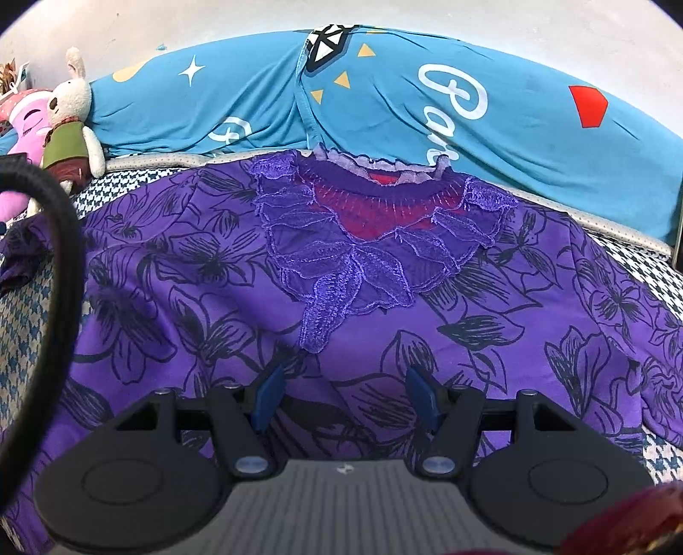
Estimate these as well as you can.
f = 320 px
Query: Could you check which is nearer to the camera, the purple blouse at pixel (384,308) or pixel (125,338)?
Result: pixel (125,338)
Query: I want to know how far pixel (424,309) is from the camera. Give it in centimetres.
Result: 21.8
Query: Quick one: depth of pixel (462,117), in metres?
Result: 0.299
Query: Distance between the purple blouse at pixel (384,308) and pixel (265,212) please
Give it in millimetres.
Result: 146
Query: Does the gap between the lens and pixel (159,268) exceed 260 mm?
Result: no
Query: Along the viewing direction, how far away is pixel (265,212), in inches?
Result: 11.1
